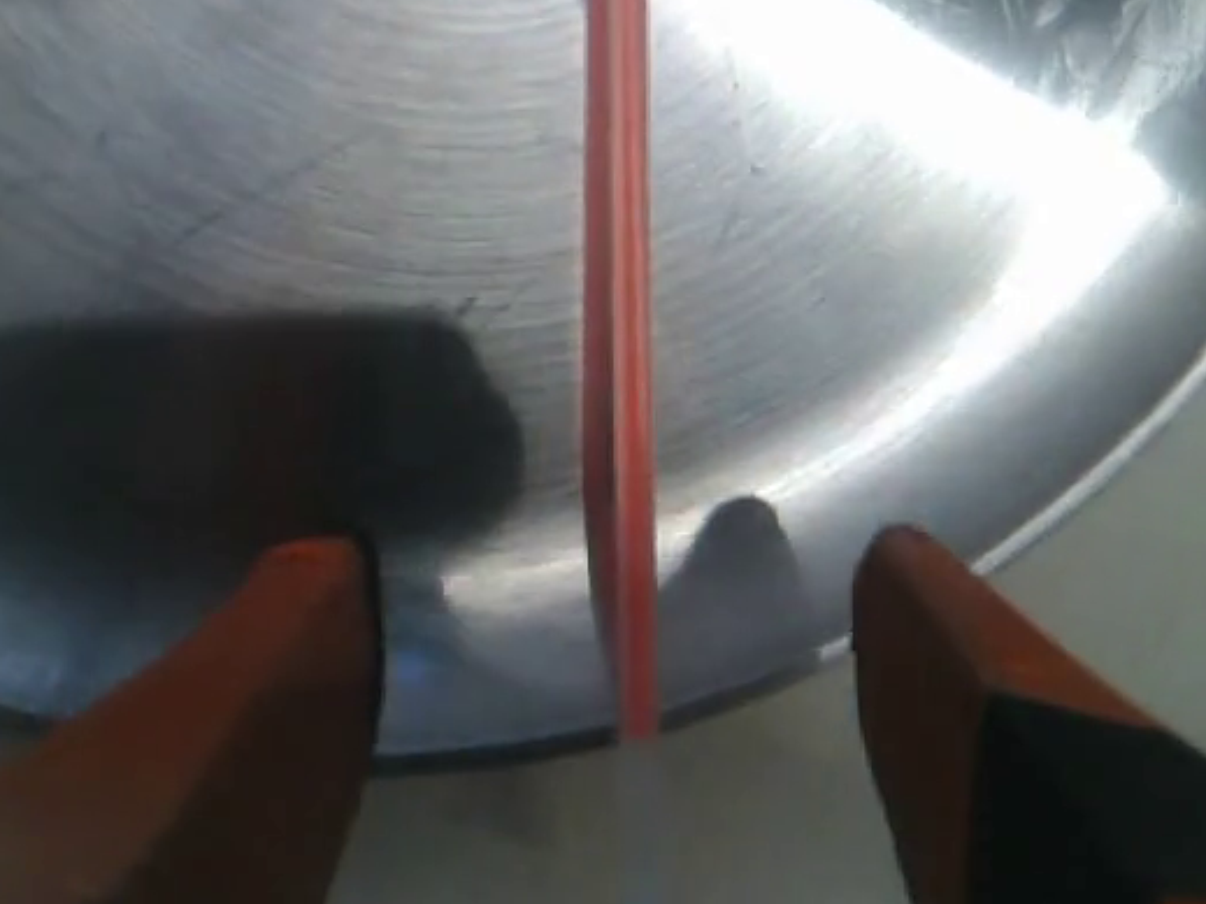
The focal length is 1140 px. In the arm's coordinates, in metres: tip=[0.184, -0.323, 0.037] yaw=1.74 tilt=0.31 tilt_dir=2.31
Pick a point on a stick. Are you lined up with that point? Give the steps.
Stick: pixel (614, 261)
Where the gripper would land: (566, 496)
Offset right in the picture ~ 0.006 m
Offset up in the picture ~ 0.030 m
Picture right, in the arm's axes = (cos(yaw), sin(yaw)) = (cos(1.74), sin(1.74)) = (-0.168, 0.986)
Picture up, in the arm's axes = (-sin(yaw), cos(yaw)) = (-0.986, -0.168)
Move = offset right * picture right + offset up * picture up = 0.006 * (-0.168, 0.986) + 0.030 * (-0.986, -0.168) = (-0.031, 0.001) m
Goal = tip + move = (0.184, -0.323) + (-0.031, 0.001) = (0.153, -0.322) m
Length of the move = sqrt((-0.031)**2 + 0.001**2) = 0.031 m
Lined up (within 0.02 m)? 0.031 >= 0.02, so no
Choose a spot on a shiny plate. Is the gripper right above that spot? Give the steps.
Shiny plate: pixel (226, 124)
Where the gripper would land: (566, 496)
Offset right in the picture ~ -0.039 m
Offset up in the picture ~ 0.048 m
Picture right, in the arm's axes = (cos(yaw), sin(yaw)) = (cos(1.74), sin(1.74)) = (-0.168, 0.986)
Picture up, in the arm's axes = (-sin(yaw), cos(yaw)) = (-0.986, -0.168)
Move = offset right * picture right + offset up * picture up = -0.039 * (-0.168, 0.986) + 0.048 * (-0.986, -0.168) = (-0.041, -0.047) m
Goal = tip + move = (0.184, -0.323) + (-0.041, -0.047) = (0.143, -0.370) m
Length of the move = sqrt((-0.041)**2 + (-0.047)**2) = 0.062 m
Lined up (within 0.02 m)? 0.062 >= 0.02, so no
